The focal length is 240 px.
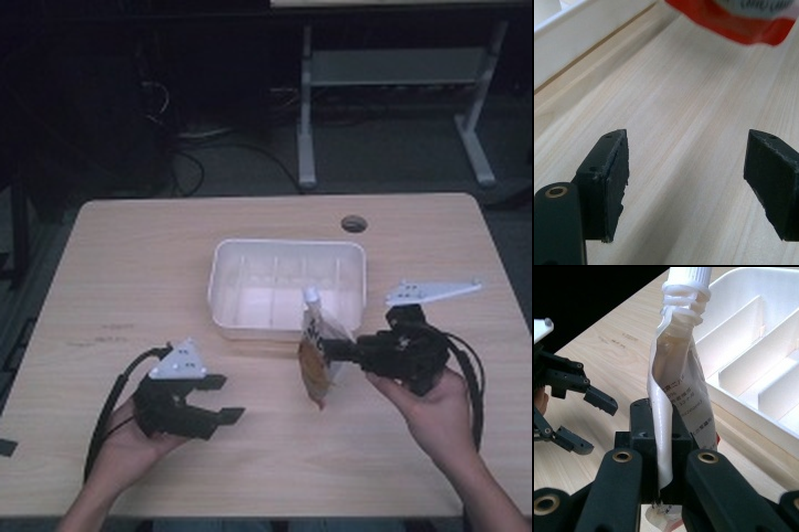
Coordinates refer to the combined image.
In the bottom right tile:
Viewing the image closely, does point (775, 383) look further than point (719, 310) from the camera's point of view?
No

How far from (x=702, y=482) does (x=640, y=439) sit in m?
0.03

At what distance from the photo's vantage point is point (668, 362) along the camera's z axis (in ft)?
0.30

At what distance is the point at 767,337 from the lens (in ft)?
0.88

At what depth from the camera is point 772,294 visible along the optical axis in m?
0.30

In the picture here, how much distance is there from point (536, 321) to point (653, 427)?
19.3cm

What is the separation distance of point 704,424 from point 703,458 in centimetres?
5.2

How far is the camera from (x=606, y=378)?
1.303 feet

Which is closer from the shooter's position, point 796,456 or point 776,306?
point 796,456

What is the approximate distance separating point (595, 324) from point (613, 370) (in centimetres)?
19.3

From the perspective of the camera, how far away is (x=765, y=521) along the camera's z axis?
0.05 m

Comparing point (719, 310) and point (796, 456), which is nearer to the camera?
point (796, 456)

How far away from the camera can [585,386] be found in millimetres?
256

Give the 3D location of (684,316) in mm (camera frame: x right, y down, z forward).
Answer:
(6, -29, 85)

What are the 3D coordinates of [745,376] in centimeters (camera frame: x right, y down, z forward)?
(8.6, -2.5, 28.5)

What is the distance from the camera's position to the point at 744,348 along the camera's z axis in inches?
13.48

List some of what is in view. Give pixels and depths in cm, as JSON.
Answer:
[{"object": "pouch", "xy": [677, 394], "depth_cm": 10.2}]

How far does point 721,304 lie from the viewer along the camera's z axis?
32.2 centimetres
